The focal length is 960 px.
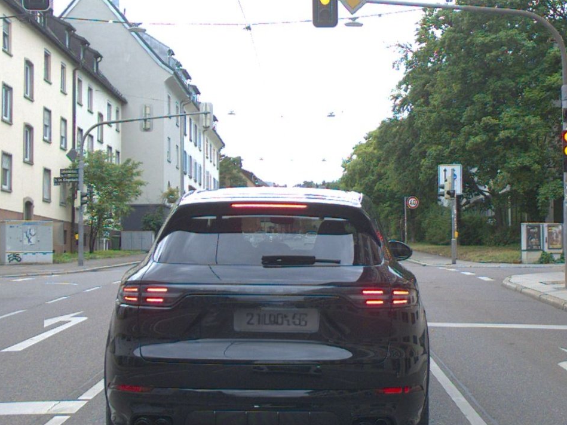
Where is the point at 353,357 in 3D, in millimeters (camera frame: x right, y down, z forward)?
(384, 756, 5254)

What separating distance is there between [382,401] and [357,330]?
15.5 inches

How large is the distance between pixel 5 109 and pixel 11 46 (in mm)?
2992

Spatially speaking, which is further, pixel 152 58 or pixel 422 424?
pixel 152 58

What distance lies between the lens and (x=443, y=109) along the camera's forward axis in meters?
44.1

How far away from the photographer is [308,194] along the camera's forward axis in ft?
19.1

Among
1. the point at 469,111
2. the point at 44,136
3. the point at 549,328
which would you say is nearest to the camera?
the point at 549,328

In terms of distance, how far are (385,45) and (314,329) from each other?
167ft

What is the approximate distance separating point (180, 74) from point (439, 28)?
125 feet

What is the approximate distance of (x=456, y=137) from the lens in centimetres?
4253

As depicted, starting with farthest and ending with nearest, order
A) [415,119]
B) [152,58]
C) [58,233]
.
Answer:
[152,58]
[415,119]
[58,233]

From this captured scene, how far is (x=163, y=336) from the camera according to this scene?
541 cm

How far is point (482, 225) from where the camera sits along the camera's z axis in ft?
200

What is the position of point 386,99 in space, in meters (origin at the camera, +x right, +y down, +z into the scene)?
(6.75, -7.10, 63.04)

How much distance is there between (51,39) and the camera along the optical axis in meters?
49.4

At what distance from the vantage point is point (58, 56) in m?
52.0

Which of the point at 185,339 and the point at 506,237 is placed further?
the point at 506,237

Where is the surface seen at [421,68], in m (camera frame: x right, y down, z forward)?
(6.75, -6.69, 46.77)

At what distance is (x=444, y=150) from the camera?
1714 inches

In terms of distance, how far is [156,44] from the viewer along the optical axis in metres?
70.8

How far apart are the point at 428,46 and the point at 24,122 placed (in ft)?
63.0

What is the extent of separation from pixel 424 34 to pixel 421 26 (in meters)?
8.97

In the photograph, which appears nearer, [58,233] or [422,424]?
[422,424]
